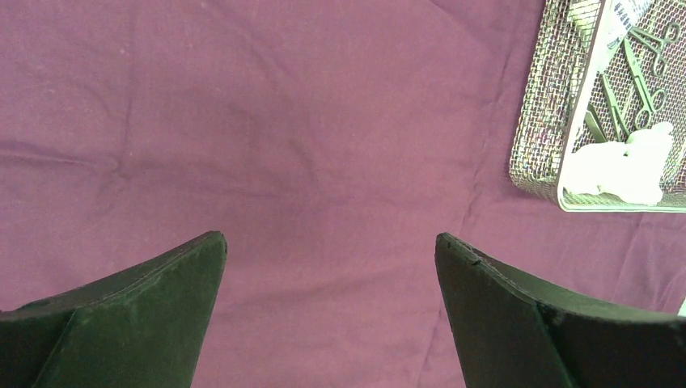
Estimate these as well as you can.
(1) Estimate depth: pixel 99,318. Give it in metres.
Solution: It's about 0.073 meters away.
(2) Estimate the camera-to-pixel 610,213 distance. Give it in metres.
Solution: 0.455 meters.
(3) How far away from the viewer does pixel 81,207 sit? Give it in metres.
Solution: 0.232 meters or so.
